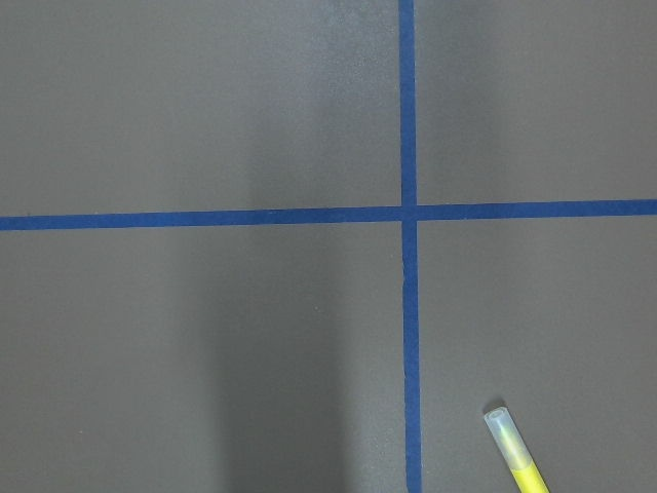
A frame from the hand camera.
<question>Distance of the surface at (14, 15) from the lens? Use cm. Digits only.</question>
<answer>34.3</answer>
<question>How far back from the lens is the surface at (228, 254)? Use cm. Digits only.</question>
<answer>32.5</answer>
<question>In this picture, how far from the camera is the surface at (7, 476)? Use cm. Digits only.</question>
<answer>34.0</answer>
<question>What depth does the camera see the surface at (257, 169) at? Use cm. Digits only.</question>
<answer>32.4</answer>
